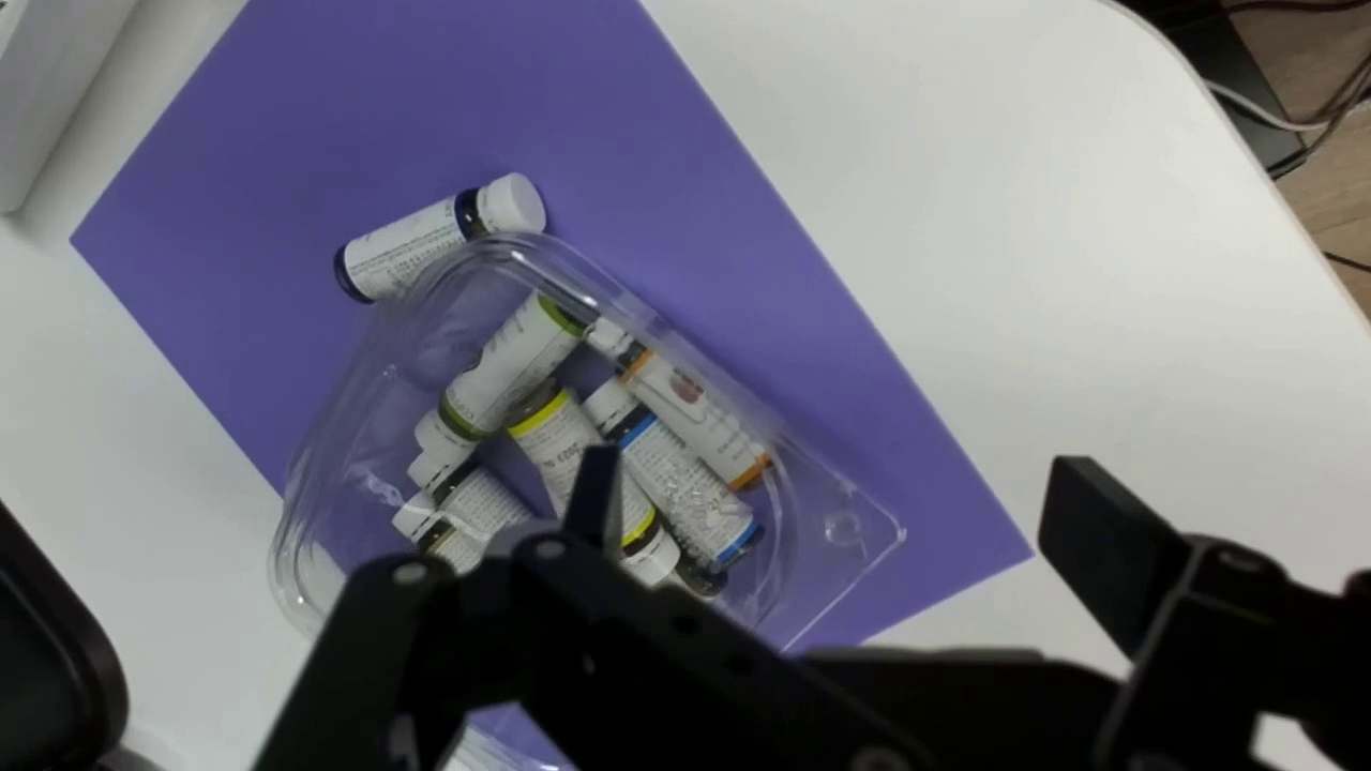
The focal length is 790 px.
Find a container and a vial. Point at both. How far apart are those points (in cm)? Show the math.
Container: pixel (830, 533), depth ≈ 22.4 cm
Vial: pixel (382, 258), depth ≈ 27.8 cm
Offset across the image ≈ 17.3 cm
Depth offset = 27.8 - 22.4 = 5.4 cm
Straight-line distance = √(offset across the image² + depth offset²) = √(17.3² + 5.4²) = 18.1 cm
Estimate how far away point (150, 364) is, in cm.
35.3
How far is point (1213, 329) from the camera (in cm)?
23.9
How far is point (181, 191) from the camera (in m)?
0.320
